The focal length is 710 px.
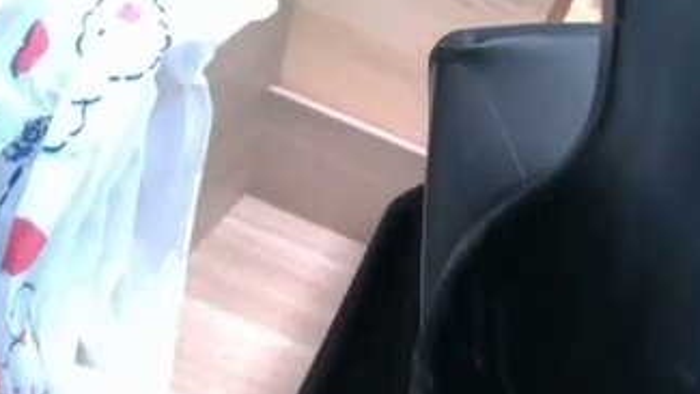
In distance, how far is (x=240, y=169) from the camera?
2.715 feet

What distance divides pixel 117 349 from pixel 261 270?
259 mm

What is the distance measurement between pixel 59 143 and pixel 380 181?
0.496m

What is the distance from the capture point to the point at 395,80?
765 millimetres

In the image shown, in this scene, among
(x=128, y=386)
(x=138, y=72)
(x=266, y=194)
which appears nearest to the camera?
(x=138, y=72)

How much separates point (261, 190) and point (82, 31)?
0.523 m

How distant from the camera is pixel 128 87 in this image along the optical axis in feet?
1.114

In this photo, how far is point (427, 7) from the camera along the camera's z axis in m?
0.718

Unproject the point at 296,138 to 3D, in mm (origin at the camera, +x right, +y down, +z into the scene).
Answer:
(-54, -65, 816)

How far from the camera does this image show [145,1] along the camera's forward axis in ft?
1.181

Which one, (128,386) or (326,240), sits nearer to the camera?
(128,386)

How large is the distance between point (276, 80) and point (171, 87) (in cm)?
30.8

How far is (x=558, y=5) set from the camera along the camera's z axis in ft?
2.216

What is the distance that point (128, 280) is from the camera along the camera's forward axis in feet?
1.829

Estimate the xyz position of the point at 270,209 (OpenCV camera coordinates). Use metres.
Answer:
(-0.089, 0.016, 0.874)

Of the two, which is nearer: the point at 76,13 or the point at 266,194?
the point at 76,13

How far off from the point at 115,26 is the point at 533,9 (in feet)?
1.491

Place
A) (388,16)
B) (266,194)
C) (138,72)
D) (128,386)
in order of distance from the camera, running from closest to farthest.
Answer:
(138,72), (128,386), (388,16), (266,194)

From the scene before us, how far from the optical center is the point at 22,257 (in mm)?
349

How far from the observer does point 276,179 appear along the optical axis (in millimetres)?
852

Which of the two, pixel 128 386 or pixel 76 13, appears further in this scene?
pixel 128 386

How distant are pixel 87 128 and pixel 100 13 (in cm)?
5.5

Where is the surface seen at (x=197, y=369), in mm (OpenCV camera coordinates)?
(-135, 158, 671)
